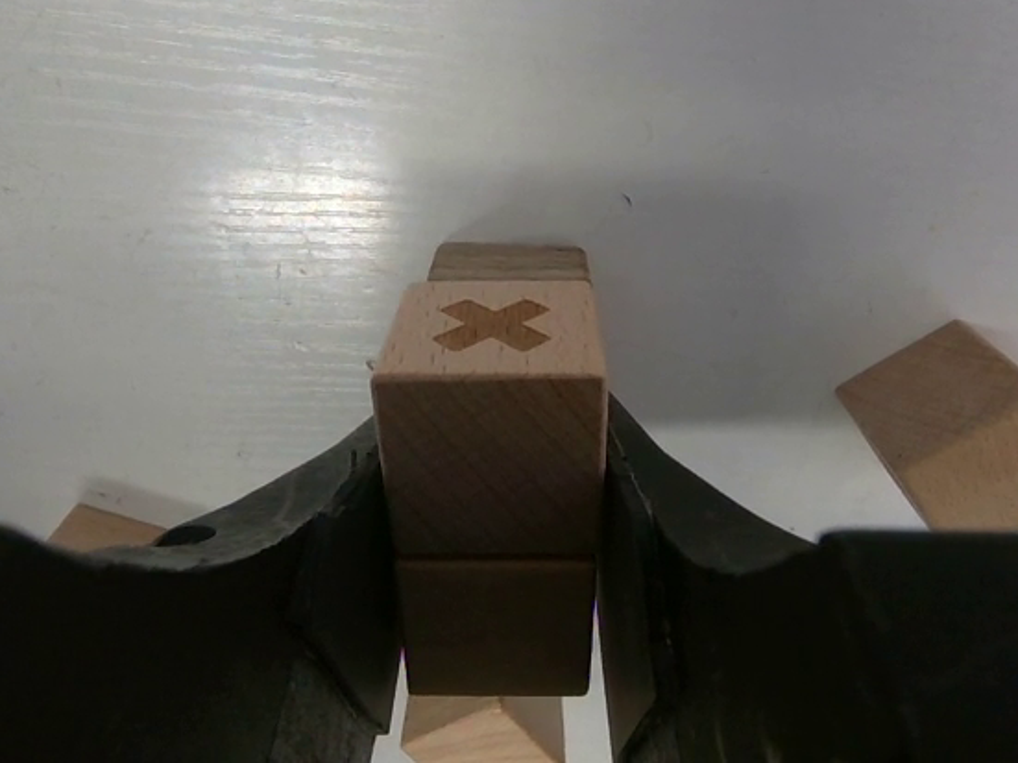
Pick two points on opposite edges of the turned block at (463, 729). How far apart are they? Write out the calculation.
Real span ≈ 4.0 cm
Edges: (403, 729), (562, 729)
Apparent span = 562 − 403 = 159 px
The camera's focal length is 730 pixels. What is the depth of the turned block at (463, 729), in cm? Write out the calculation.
Depth = focal length × real span ÷ apparent span = 730 × 4.0 ÷ 159 = 18.4 cm
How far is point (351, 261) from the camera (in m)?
0.147
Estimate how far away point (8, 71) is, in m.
0.130
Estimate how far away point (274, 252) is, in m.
0.146
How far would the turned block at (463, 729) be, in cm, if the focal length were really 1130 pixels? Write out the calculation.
Depth = focal length × real span ÷ apparent span = 1130 × 4.0 ÷ 159 = 28.4 cm
